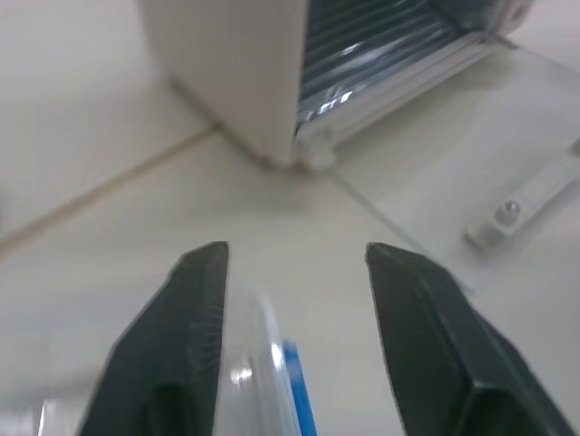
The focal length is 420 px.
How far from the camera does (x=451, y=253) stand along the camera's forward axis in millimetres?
268

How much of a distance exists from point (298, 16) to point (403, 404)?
0.19 m

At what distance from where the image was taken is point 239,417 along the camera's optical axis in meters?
0.19

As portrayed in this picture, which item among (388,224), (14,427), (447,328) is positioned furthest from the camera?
(388,224)

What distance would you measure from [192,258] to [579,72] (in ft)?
1.37

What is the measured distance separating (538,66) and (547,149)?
0.10 m

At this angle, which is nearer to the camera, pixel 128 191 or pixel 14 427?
pixel 14 427

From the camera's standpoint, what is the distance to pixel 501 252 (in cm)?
26.8

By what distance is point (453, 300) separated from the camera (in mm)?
71

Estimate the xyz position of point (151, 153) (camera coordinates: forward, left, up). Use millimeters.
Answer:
(323, 109, 50)

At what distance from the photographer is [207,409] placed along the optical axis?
0.227ft

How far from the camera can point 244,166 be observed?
30.9cm

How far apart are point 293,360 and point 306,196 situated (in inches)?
4.91

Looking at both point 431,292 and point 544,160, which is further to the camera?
point 544,160

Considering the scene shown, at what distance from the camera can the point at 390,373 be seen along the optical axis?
83 millimetres

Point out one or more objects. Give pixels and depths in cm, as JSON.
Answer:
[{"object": "container", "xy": [263, 391], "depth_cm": 19.7}]

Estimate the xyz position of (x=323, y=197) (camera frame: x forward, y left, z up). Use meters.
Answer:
(0.293, -0.023, 0.014)

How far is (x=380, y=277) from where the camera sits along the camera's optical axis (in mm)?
92
